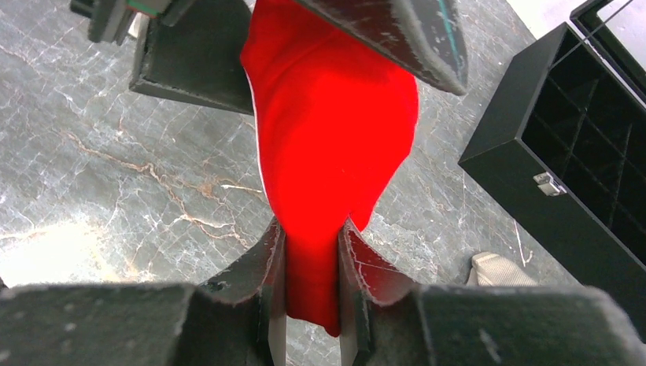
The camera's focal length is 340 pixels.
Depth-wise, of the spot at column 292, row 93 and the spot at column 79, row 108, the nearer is the spot at column 292, row 93.
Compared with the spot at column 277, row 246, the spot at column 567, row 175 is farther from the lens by 30 cm.
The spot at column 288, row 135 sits 12 cm from the camera.
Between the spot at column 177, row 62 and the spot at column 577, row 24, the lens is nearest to the spot at column 177, row 62.
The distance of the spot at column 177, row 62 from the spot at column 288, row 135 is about 6 cm.
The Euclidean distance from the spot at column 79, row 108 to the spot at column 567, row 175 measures 50 cm.
